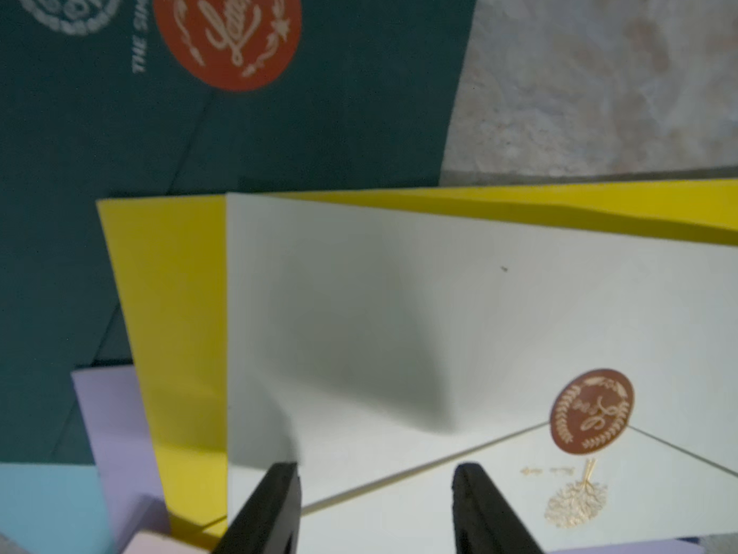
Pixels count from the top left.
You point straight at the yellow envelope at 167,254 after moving 2.1 in left and 2.0 in up.
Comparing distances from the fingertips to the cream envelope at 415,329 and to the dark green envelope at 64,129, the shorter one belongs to the cream envelope.
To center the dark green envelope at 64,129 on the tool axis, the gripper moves 2.7 in left and 3.1 in up.
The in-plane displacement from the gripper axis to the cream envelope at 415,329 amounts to 0.5 in right and 1.0 in up.
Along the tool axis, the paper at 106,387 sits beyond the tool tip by 0.5 in.
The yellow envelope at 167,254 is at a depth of 3.7 in.
